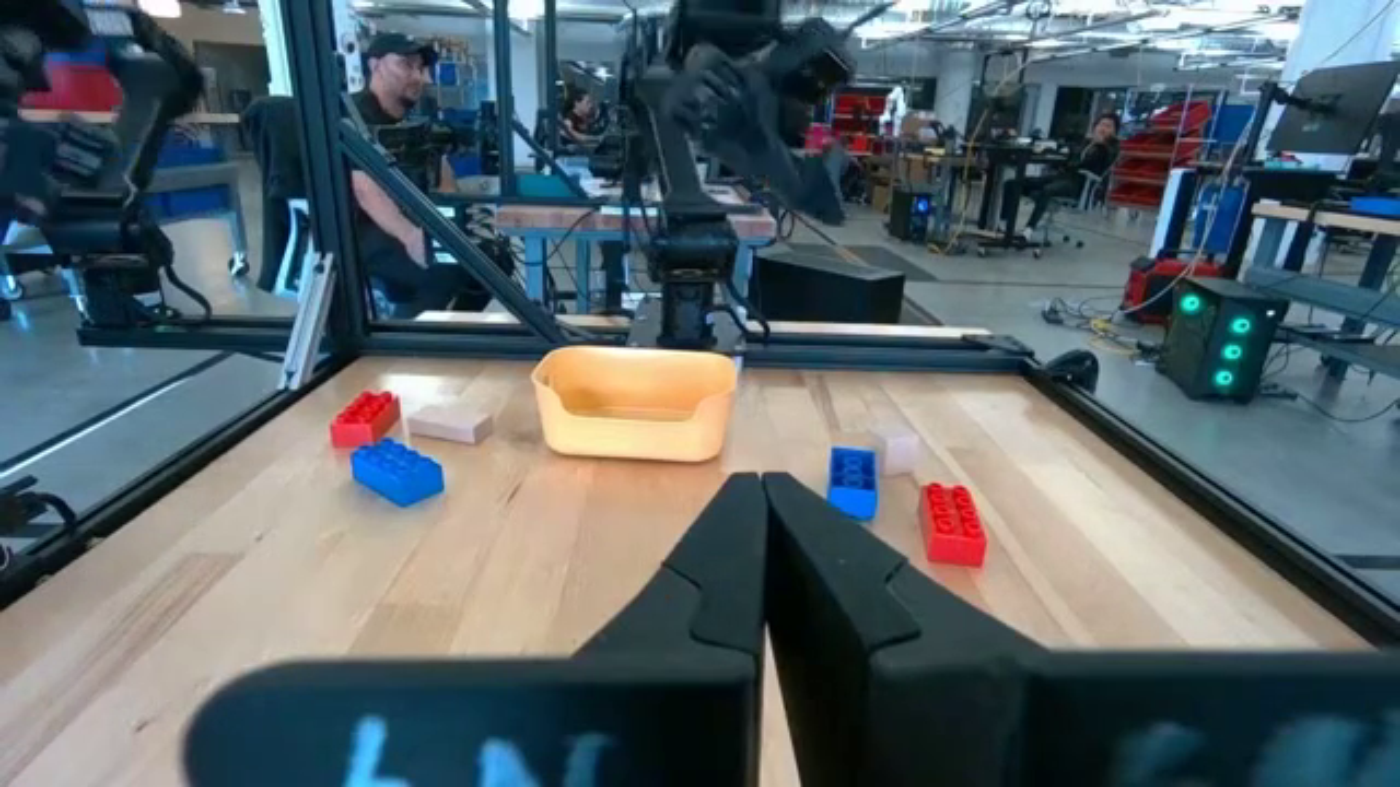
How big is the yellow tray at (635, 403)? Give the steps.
Real span ~ 14.1 cm
Opposite edges: (537, 398), (730, 409)
Span in the image = sqrt((730 - 537)**2 + (409 - 398)**2) = 193 px
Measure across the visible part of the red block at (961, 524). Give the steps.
Real span ~ 3.5 cm
Opposite edges: (924, 524), (981, 524)
Span in the image = 981 - 924 = 57 px
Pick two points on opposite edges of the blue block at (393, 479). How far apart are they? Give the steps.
Real span ~ 3.7 cm
Opposite edges: (385, 497), (409, 449)
Span in the image = sqrt((409 - 385)**2 + (497 - 449)**2) = 54 px
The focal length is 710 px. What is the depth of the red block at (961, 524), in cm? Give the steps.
Distance from the camera = focal length * real span / span in the image = 710 * 3.5 / 57 = 43.6 cm
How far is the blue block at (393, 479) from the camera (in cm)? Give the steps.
Distance from the camera = focal length * real span / span in the image = 710 * 3.7 / 54 = 48.6 cm
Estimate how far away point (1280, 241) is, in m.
3.495
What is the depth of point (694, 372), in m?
0.594
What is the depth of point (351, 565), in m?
0.400
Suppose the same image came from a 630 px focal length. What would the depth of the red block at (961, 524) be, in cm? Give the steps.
Distance from the camera = focal length * real span / span in the image = 630 * 3.5 / 57 = 38.7 cm
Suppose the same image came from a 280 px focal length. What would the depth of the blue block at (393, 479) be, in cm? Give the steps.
Distance from the camera = focal length * real span / span in the image = 280 * 3.7 / 54 = 19.2 cm
